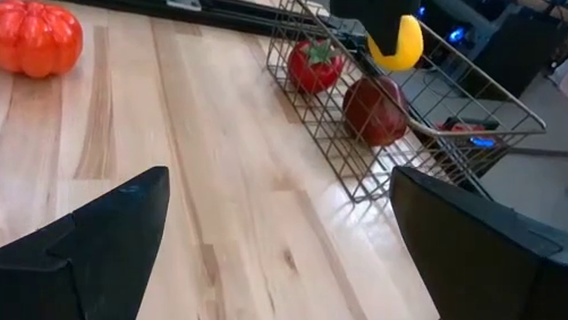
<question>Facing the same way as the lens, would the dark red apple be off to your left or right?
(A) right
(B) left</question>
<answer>A</answer>
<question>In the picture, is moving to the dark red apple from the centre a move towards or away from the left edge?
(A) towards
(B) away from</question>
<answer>B</answer>
